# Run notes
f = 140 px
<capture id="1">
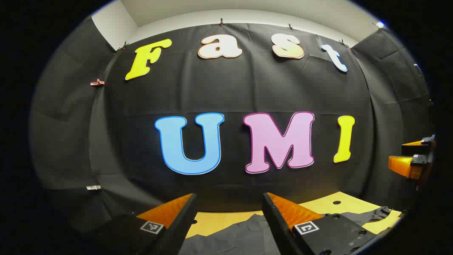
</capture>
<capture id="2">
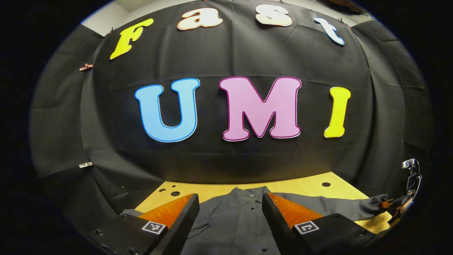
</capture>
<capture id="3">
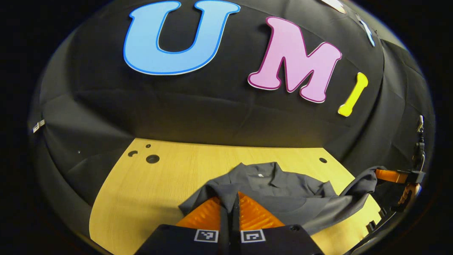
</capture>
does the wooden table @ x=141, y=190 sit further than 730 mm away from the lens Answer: No.
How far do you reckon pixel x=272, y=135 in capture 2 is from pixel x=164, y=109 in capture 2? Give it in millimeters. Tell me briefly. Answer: Roughly 513 mm in a straight line.
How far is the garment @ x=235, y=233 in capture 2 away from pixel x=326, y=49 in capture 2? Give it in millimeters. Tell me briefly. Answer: approx 1044 mm
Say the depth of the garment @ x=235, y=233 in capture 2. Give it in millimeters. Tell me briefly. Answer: I'd estimate 319 mm.
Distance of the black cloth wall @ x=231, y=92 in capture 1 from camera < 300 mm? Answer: No.
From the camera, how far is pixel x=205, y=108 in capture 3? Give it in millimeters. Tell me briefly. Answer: Looks like 462 mm.
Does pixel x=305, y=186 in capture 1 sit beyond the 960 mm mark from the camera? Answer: No.
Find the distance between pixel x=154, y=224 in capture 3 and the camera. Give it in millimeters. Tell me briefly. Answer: The camera is 220 mm from pixel x=154, y=224 in capture 3.
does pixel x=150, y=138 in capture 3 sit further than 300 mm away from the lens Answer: Yes.
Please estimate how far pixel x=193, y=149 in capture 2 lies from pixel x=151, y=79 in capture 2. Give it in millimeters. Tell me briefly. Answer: About 447 mm apart.
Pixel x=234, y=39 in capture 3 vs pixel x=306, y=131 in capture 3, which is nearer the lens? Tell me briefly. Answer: Looks like pixel x=234, y=39 in capture 3.
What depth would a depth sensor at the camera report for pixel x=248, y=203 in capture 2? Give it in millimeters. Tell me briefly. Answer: About 538 mm from the camera.
